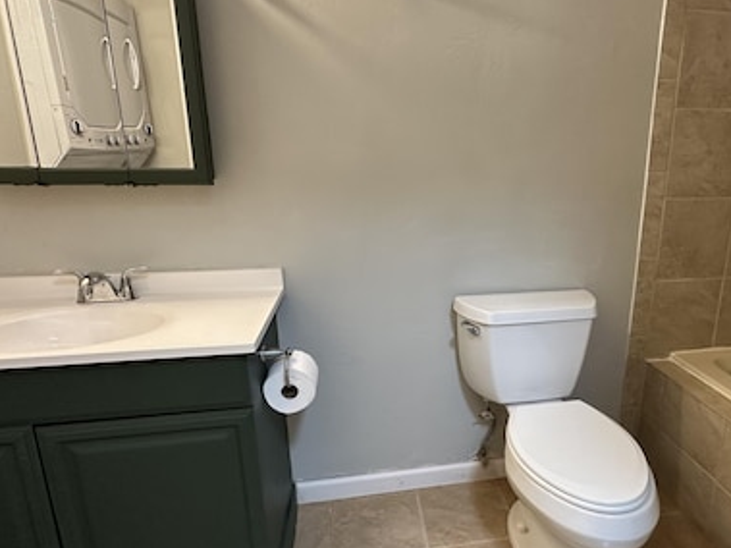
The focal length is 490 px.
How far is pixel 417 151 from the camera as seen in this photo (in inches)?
59.8

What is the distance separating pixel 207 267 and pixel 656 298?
1.53 m

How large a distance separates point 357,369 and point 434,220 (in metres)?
0.57

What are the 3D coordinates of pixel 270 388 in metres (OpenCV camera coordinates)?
(-0.23, 0.30, 1.36)

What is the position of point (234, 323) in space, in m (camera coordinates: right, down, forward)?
(-0.31, 0.13, 1.34)

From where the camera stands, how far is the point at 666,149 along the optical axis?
1486 mm

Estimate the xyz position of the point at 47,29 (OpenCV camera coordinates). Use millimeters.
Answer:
(-774, -618, 1427)

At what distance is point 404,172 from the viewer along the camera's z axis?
1.54 meters

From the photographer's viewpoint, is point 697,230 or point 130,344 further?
point 697,230

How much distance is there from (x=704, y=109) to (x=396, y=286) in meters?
1.19

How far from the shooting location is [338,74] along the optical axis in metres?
1.47

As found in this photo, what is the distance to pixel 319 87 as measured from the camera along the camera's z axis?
4.86 ft

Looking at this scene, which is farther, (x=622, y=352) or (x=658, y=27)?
(x=622, y=352)

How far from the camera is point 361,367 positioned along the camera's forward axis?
171cm

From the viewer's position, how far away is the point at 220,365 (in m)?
1.22

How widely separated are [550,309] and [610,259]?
1.18ft

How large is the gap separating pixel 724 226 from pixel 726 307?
32cm

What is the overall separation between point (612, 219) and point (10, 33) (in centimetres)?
177

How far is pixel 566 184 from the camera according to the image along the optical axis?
5.04ft

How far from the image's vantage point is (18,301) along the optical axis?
5.31 feet

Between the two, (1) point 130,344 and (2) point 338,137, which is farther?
(2) point 338,137
